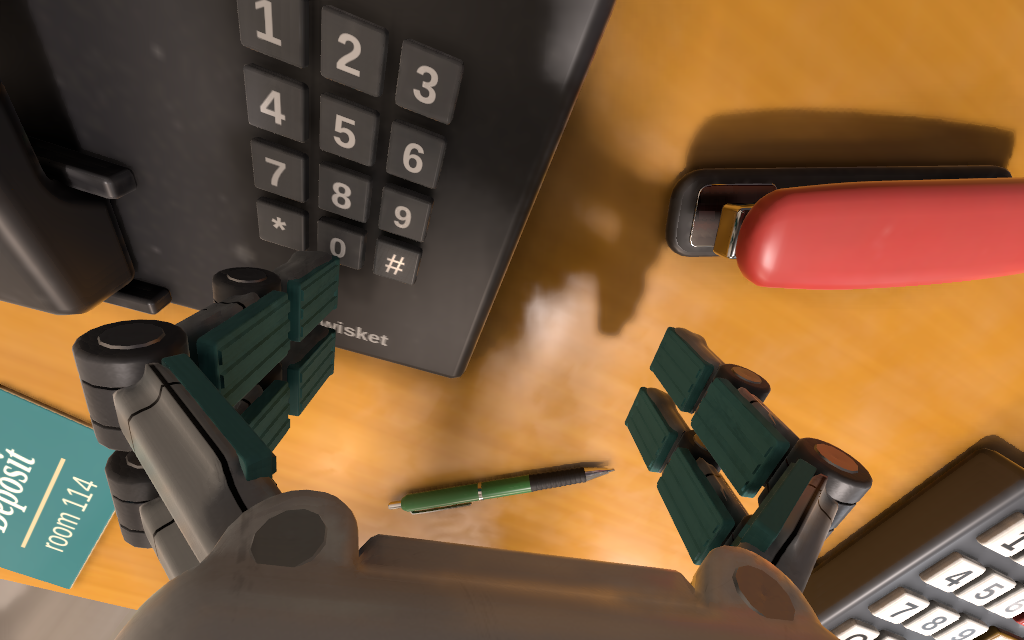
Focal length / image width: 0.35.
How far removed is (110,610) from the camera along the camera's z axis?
88.9 centimetres

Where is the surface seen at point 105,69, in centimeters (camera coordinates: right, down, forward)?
(-11.4, -7.0, 10.8)

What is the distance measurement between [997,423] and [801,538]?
298 mm

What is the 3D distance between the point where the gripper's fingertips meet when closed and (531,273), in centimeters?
5.2

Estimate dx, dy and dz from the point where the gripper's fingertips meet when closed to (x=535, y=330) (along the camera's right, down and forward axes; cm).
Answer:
(1.7, -0.6, 5.0)

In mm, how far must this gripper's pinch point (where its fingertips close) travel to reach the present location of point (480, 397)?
75

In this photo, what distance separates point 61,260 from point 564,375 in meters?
0.198

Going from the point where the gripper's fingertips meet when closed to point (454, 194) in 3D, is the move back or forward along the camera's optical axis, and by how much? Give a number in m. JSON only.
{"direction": "back", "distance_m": 0.023}

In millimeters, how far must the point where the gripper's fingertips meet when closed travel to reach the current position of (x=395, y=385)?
88

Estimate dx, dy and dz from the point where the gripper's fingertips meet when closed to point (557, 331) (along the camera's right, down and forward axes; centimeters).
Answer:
(2.8, -0.5, 5.1)

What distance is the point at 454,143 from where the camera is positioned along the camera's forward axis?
115 mm

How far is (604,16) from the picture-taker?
0.313ft

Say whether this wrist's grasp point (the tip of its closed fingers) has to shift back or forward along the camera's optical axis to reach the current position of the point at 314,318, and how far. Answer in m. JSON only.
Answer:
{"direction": "back", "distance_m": 0.030}

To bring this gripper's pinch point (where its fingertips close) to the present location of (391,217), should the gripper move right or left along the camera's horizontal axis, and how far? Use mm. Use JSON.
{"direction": "left", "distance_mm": 35}

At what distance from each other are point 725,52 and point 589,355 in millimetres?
141

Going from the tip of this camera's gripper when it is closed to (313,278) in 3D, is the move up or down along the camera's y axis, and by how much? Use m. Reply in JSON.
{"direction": "up", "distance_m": 0.023}

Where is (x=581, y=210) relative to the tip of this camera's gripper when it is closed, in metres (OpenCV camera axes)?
(0.036, -0.060, 0.025)

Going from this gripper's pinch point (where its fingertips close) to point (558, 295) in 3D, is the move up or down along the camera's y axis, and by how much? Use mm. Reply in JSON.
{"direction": "up", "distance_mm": 23}

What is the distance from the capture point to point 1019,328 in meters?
0.208

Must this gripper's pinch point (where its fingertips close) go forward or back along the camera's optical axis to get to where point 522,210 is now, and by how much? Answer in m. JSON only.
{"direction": "back", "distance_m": 0.019}
